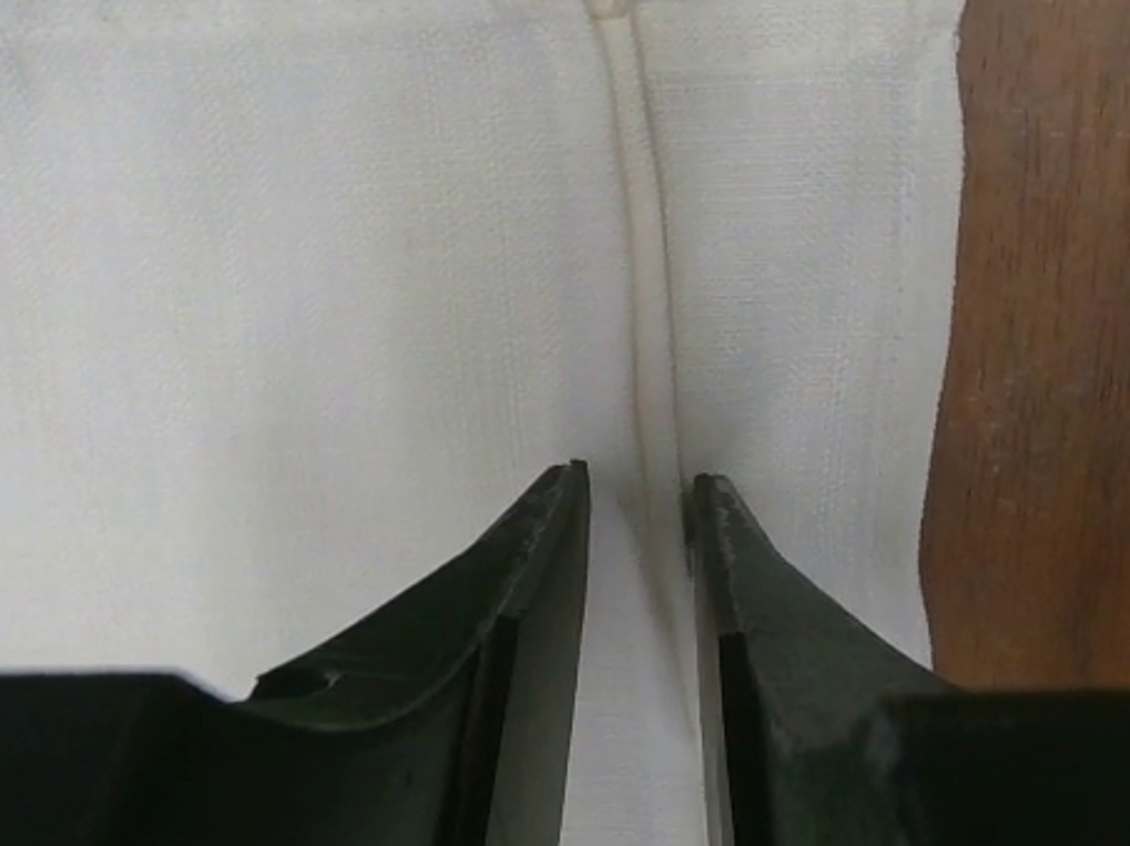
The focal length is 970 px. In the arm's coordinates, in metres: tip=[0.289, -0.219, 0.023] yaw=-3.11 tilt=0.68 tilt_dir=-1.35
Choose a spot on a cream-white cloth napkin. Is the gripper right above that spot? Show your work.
Cream-white cloth napkin: pixel (275, 257)
Where the gripper would land: (650, 475)
Gap right in the image ≈ -0.061 m
Gap up in the image ≈ 0.035 m
Image right, in the arm's axes = (cos(yaw), sin(yaw)) = (cos(-3.11), sin(-3.11)) = (-1.000, -0.032)
Image up, in the arm's axes = (-sin(yaw), cos(yaw)) = (0.032, -1.000)
Move = gap right × image right + gap up × image up = -0.061 × (-1.000, -0.032) + 0.035 × (0.032, -1.000) = (0.062, -0.033) m
Goal = tip + move = (0.289, -0.219) + (0.062, -0.033) = (0.351, -0.252) m
Length of the move = √(0.062² + (-0.033)²) = 0.070 m
Lined up (within 0.02 m)? 0.070 ≥ 0.02, so no
